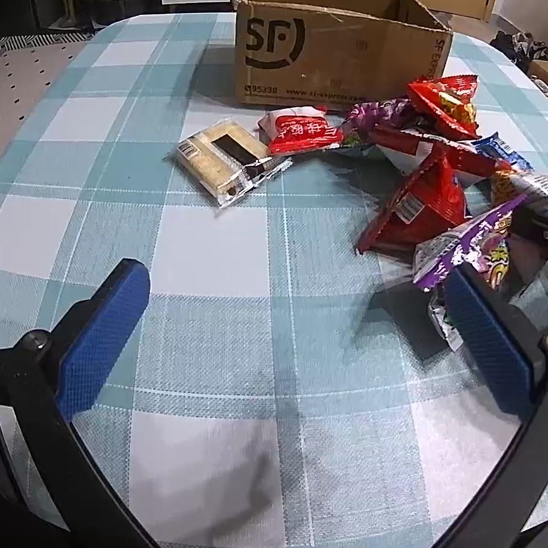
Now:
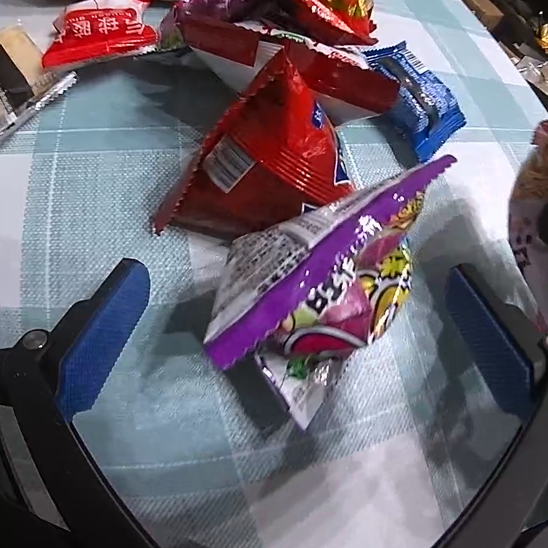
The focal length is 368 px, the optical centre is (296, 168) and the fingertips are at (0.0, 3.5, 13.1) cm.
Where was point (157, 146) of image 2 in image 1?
[350, 206]
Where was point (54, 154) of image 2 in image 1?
[283, 209]
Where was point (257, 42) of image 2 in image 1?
[417, 142]
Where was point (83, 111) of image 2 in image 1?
[296, 183]
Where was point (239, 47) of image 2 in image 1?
[407, 145]
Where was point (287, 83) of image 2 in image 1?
[441, 164]
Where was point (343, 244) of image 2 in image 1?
[471, 234]
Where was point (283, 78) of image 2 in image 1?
[440, 161]
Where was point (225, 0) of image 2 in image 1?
[388, 114]
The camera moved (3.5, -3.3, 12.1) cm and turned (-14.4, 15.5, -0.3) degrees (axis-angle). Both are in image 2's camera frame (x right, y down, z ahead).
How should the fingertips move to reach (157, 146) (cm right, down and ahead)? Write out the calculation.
Match in image 1: (350, 206)
Lens distortion: too large to triangulate
Estimated depth: about 18.1 cm
Right of the camera: about -7.2 cm
Down from the camera: about -1.1 cm
From the fingertips = (right, down, depth) - fingertips = (-7.2, -1.1, 18.1) - (0.0, 3.5, 13.1) = (-7.2, -4.6, 5.0) cm
Between the fingers? no
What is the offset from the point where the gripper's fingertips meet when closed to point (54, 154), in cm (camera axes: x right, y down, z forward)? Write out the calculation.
Match in image 1: (283, 209)
Lens distortion: too large to triangulate
Estimated depth: about 15.8 cm
Right of the camera: about -12.3 cm
Down from the camera: about -0.7 cm
From the fingertips = (right, down, depth) - fingertips = (-12.3, -0.7, 15.8) - (0.0, 3.5, 13.1) = (-12.3, -4.2, 2.7) cm
Between the fingers? no
